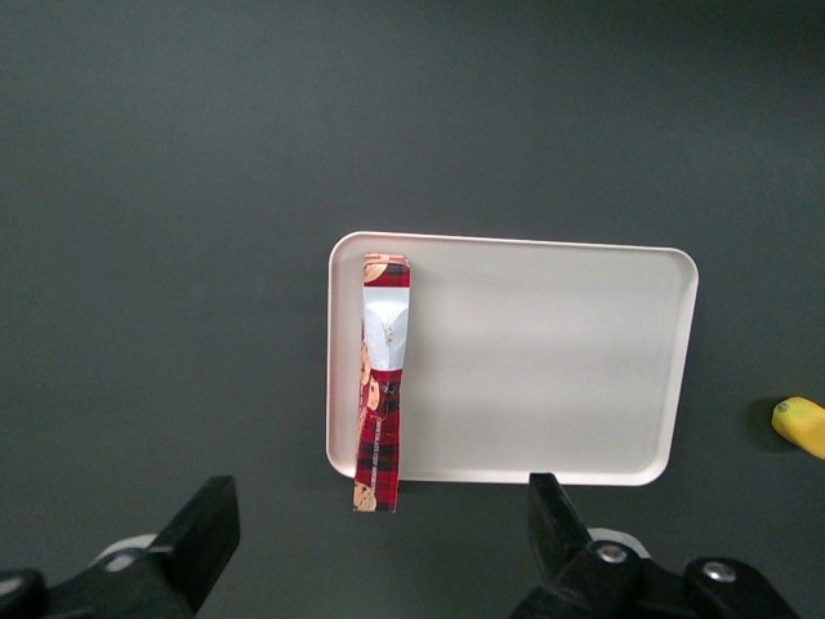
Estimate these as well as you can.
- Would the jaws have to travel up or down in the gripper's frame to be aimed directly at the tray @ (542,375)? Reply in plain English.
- Shift down.
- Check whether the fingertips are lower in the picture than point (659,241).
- Yes.
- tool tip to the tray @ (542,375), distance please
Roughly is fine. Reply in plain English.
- It measures 38 centimetres.
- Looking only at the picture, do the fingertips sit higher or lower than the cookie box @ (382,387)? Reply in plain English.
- The fingertips are lower in the picture.
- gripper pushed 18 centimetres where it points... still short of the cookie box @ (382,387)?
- yes
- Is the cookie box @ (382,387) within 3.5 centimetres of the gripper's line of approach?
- no
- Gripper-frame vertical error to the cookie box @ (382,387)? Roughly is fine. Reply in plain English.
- It's 5 centimetres down in the gripper's frame.
